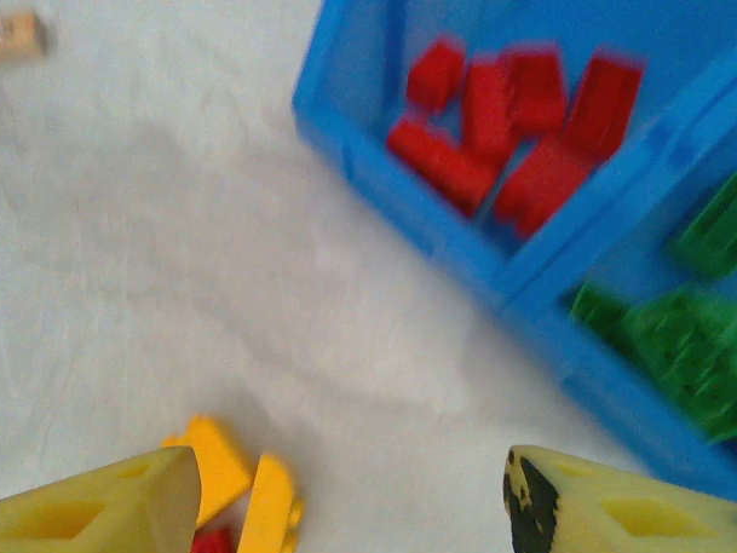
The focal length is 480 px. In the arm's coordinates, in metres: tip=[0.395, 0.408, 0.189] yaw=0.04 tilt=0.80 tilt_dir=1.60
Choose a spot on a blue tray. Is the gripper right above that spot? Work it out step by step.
Blue tray: pixel (347, 99)
Spot straight below the gripper: (348, 464)
Error right in the image ≈ 0.001 m
Error up in the image ≈ 0.192 m
Image right, in the arm's axes = (cos(yaw), sin(yaw)) = (cos(0.04), sin(0.04)) = (0.999, 0.040)
Image up, in the arm's axes = (-sin(yaw), cos(yaw)) = (-0.040, 0.999)
Move = error right * image right + error up * image up = 0.001 * (0.999, 0.040) + 0.192 * (-0.040, 0.999) = (-0.007, 0.192) m
New position = tip + move = (0.395, 0.408) + (-0.007, 0.192) = (0.388, 0.600) m
Distance to move = sqrt((-0.007)^2 + 0.192^2) = 0.192 m
Lined up (within 0.02 m)? 0.192 >= 0.02, so no
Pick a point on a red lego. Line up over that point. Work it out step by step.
Red lego: pixel (435, 84)
Spot straight below the gripper: (348, 464)
Error right in the image ≈ 0.054 m
Error up in the image ≈ 0.213 m
Image right, in the arm's axes = (cos(yaw), sin(yaw)) = (cos(0.04), sin(0.04)) = (0.999, 0.040)
Image up, in the arm's axes = (-sin(yaw), cos(yaw)) = (-0.040, 0.999)
Move = error right * image right + error up * image up = 0.054 * (0.999, 0.040) + 0.213 * (-0.040, 0.999) = (0.045, 0.215) m
New position = tip + move = (0.395, 0.408) + (0.045, 0.215) = (0.440, 0.623) m
Distance to move = sqrt(0.045^2 + 0.215^2) = 0.220 m
Lined up before the move (within 0.02 m)? 0.220 >= 0.02, so no
